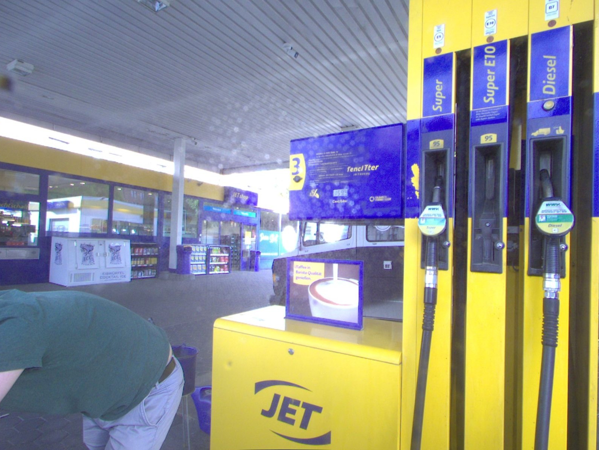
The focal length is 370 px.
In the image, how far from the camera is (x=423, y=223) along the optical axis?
4.19ft

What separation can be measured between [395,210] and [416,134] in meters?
0.33

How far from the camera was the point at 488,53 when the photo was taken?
110 cm

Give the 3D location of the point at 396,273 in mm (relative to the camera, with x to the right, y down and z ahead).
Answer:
(1421, 671, 5282)

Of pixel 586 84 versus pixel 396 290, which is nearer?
pixel 586 84

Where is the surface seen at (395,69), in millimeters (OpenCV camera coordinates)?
(308, -466, 1175)

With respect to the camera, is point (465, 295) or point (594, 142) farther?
point (465, 295)

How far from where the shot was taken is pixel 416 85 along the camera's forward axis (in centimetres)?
121

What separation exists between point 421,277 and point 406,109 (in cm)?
430

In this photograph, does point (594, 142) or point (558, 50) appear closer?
point (558, 50)

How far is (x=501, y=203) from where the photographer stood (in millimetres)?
1322

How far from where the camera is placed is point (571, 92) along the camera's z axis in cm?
119

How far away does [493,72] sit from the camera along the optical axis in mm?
1106

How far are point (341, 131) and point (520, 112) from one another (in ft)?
1.93

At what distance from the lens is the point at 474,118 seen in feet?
4.53

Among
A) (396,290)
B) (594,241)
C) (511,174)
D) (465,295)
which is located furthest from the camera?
(396,290)

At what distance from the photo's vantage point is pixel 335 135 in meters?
1.40

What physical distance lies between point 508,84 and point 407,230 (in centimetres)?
53

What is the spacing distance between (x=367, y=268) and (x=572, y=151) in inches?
171

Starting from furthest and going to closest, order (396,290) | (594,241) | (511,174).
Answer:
(396,290), (511,174), (594,241)

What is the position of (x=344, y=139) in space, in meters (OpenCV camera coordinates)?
(0.20, -0.35, 1.57)

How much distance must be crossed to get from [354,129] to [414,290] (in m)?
4.21

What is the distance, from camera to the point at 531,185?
43.3 inches
